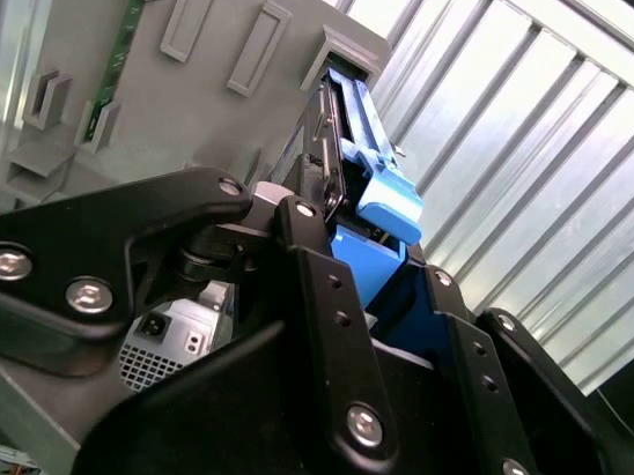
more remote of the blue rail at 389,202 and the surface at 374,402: blue rail at 389,202
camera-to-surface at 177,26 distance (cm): 29
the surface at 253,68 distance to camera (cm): 30
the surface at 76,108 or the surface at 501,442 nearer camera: surface at 501,442
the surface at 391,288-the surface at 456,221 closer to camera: surface at 391,288
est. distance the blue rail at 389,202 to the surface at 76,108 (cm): 28
